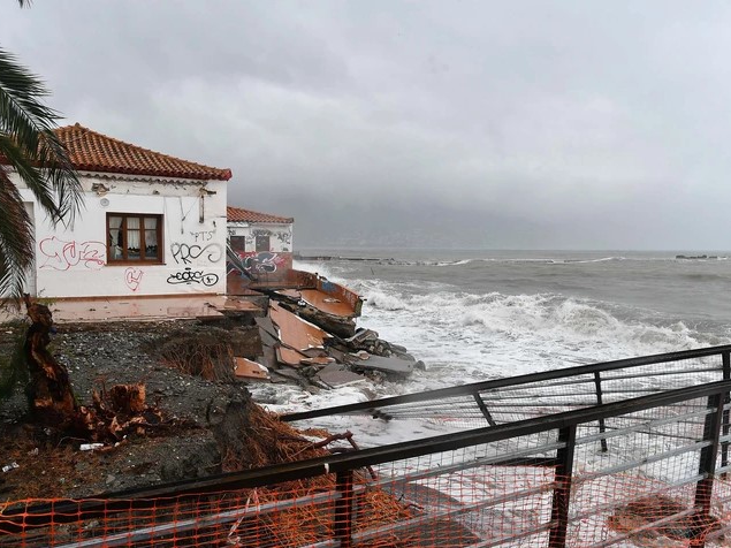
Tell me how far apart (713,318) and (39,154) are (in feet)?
92.1

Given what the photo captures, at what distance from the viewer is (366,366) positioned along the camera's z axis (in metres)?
13.4

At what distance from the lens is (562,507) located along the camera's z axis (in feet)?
8.22

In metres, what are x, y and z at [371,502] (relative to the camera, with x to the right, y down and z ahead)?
(0.03, 1.30, 2.98)

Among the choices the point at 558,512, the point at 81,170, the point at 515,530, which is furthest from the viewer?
the point at 81,170

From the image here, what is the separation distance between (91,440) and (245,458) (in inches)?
56.5

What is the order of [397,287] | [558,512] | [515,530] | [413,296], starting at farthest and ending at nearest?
[397,287] → [413,296] → [515,530] → [558,512]

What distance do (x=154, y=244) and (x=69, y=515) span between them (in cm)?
1305

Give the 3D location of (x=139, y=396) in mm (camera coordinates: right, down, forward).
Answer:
(-2211, 1205, 5252)

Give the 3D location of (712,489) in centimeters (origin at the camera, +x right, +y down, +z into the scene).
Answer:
(218, 136, 320)

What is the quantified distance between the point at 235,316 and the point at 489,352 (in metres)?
10.0

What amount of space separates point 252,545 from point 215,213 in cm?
1261

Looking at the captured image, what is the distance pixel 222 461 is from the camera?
5097 millimetres

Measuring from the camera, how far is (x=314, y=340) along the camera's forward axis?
15.0 metres

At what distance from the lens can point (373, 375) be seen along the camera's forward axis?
13175mm

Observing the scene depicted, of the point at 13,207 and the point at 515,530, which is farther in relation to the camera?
the point at 13,207

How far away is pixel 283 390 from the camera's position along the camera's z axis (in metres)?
10.8

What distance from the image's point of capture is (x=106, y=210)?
13.1 m

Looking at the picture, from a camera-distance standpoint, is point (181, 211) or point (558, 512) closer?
point (558, 512)

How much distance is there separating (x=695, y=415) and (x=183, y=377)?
5.74 meters

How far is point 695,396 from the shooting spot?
2901 millimetres

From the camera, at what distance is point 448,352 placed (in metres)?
17.9
